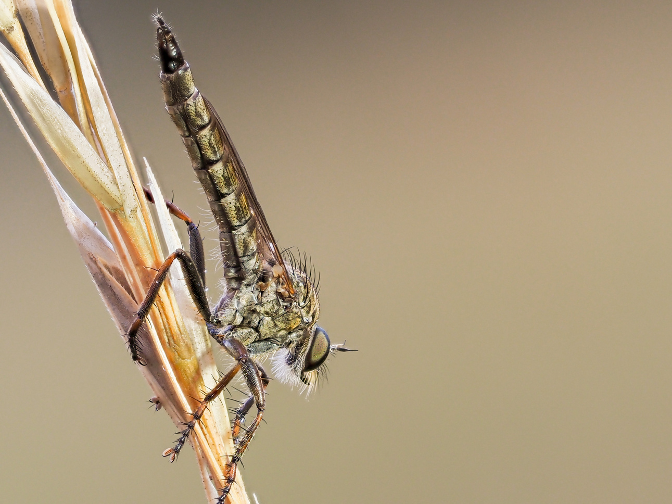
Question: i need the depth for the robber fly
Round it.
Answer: 0.03m

